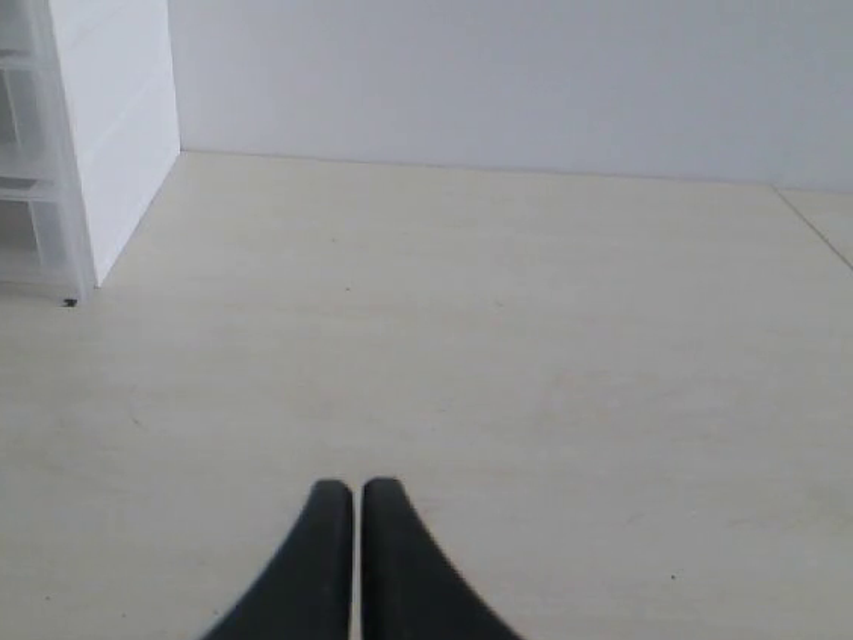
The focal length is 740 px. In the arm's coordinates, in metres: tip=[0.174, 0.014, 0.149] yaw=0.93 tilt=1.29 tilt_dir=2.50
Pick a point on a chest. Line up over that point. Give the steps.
Chest: at (114, 136)
Going straight down, the gripper lands: below the image
Error right in the image ≈ -0.162 m
Error up in the image ≈ 0.397 m
Image right, in the arm's axes = (cos(yaw), sin(yaw)) = (cos(0.93), sin(0.93)) = (0.598, 0.802)
Image up, in the arm's axes = (-sin(yaw), cos(yaw)) = (-0.802, 0.598)
Move = error right · image right + error up · image up = -0.162 · (0.598, 0.802) + 0.397 · (-0.802, 0.598) = (-0.415, 0.107) m
Goal = tip + move = (0.174, 0.014) + (-0.415, 0.107) = (-0.241, 0.121) m
Length of the move = √((-0.415)² + 0.107²) = 0.429 m
Lined up before the move (within 0.02 m)? 0.429 ≥ 0.02, so no
